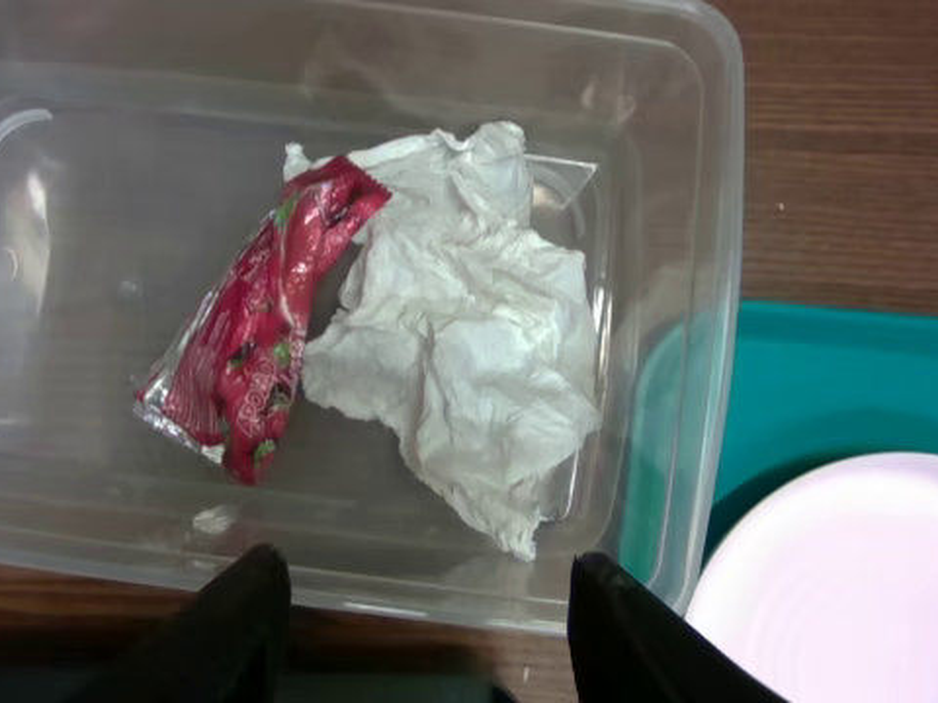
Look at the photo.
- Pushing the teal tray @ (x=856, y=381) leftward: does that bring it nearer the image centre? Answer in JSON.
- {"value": "yes"}
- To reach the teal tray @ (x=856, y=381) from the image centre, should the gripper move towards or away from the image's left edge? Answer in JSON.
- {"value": "away from"}
